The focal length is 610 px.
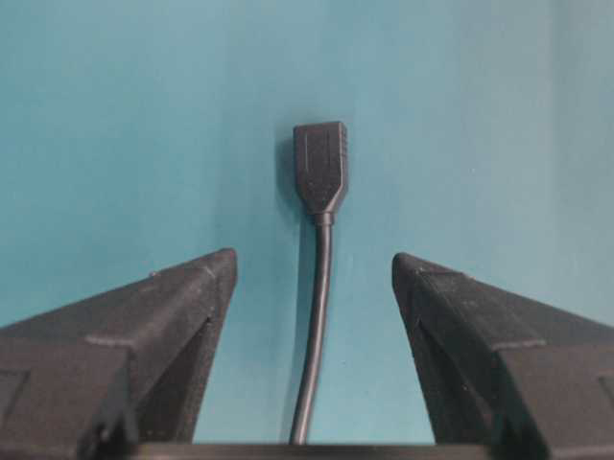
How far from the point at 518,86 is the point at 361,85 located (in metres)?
0.05

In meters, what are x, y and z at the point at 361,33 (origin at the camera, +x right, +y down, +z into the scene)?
(0.022, -0.067, 0.210)

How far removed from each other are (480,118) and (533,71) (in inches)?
0.98

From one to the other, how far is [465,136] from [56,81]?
141 mm

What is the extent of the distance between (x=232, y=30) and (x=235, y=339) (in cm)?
10.5

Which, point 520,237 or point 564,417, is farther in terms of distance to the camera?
point 520,237

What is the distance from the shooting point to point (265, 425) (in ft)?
0.65

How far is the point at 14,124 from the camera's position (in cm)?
20.7

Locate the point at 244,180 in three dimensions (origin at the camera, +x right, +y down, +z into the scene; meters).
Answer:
(-0.018, -0.015, 0.205)

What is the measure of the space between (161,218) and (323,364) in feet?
0.24

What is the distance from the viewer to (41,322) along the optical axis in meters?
0.09

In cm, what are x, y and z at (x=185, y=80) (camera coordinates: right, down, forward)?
(-3.8, -5.0, 20.9)

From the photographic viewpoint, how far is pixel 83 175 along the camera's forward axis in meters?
0.20

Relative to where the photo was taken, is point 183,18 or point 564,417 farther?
point 183,18

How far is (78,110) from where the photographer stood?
8.18 inches

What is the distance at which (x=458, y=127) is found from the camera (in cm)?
20.6

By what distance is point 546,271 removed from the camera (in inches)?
7.88

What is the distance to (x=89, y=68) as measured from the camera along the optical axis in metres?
0.21

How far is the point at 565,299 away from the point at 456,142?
0.206 ft

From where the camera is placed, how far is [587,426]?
65 mm
